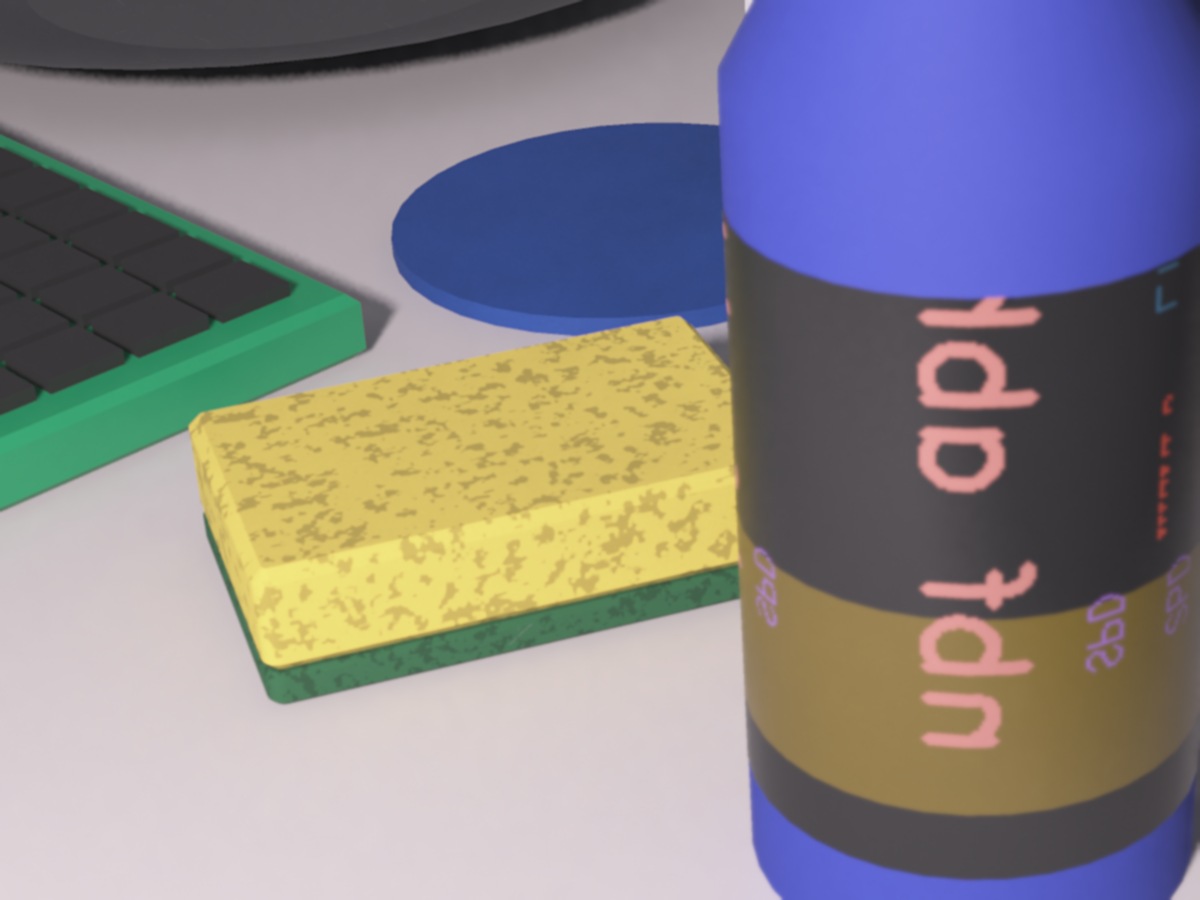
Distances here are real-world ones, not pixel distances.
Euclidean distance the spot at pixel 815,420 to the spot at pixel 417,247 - 245 mm
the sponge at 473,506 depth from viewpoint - 400 mm
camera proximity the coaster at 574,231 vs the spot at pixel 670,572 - the spot at pixel 670,572
